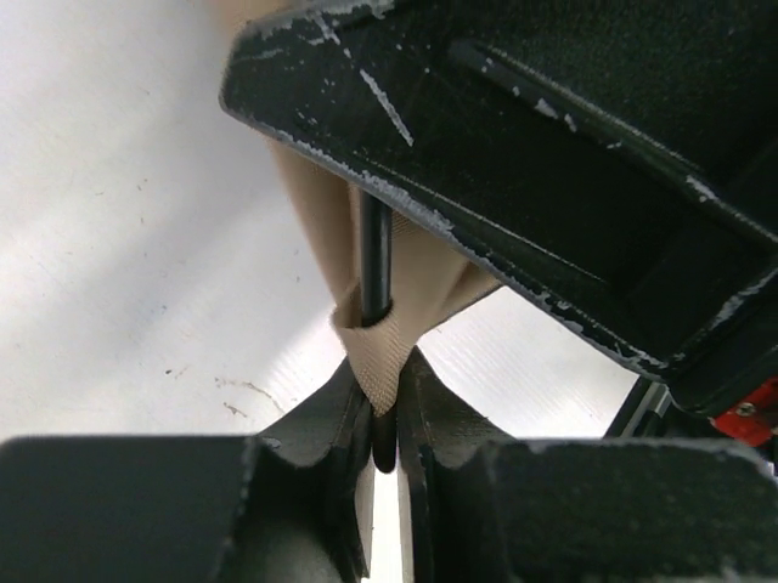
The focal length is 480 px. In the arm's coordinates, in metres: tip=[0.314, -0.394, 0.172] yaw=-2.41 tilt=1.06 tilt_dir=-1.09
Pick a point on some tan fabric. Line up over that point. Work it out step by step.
Tan fabric: at (435, 282)
Spot straight below the gripper: (387, 353)
Gap right in the image ≈ 0.002 m
Gap up in the image ≈ 0.019 m
Image right, in the arm's axes = (cos(yaw), sin(yaw)) = (cos(-2.41), sin(-2.41)) = (-0.744, -0.668)
Image up, in the arm's axes = (-sin(yaw), cos(yaw)) = (0.668, -0.744)
Move = gap right × image right + gap up × image up = 0.002 × (-0.744, -0.668) + 0.019 × (0.668, -0.744) = (0.011, -0.015) m
Goal = tip + move = (0.314, -0.394) + (0.011, -0.015) = (0.325, -0.409) m
Length of the move = √(0.011² + (-0.015)²) = 0.019 m
Lined up to begin with (within 0.02 m)? 0.019 < 0.02, so yes
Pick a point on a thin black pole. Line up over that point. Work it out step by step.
Thin black pole: at (377, 215)
Spot straight below the gripper: (387, 353)
Gap right in the image ≈ -0.024 m
Gap up in the image ≈ 0.027 m
Image right, in the arm's axes = (cos(yaw), sin(yaw)) = (cos(-2.41), sin(-2.41)) = (-0.744, -0.668)
Image up, in the arm's axes = (-sin(yaw), cos(yaw)) = (0.668, -0.744)
Move = gap right × image right + gap up × image up = -0.024 × (-0.744, -0.668) + 0.027 × (0.668, -0.744) = (0.036, -0.004) m
Goal = tip + move = (0.314, -0.394) + (0.036, -0.004) = (0.350, -0.398) m
Length of the move = √(0.036² + (-0.004)²) = 0.036 m
Lined up to begin with (within 0.02 m)? 0.036 ≥ 0.02, so no
